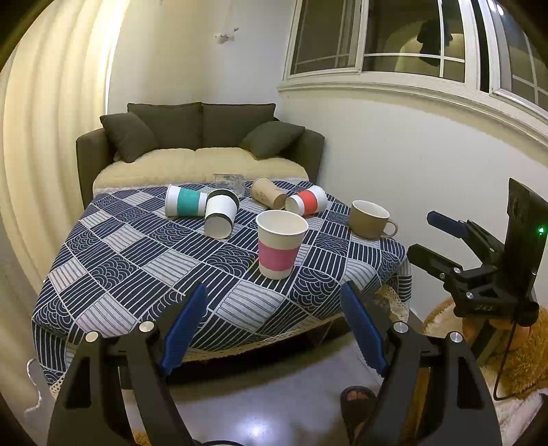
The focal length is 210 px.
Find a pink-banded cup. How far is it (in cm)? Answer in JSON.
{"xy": [281, 244], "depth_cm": 29.0}
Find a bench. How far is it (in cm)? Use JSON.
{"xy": [113, 271], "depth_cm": 27.4}
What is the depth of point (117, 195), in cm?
51.1
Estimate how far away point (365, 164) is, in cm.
90.9
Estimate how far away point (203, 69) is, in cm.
116.6
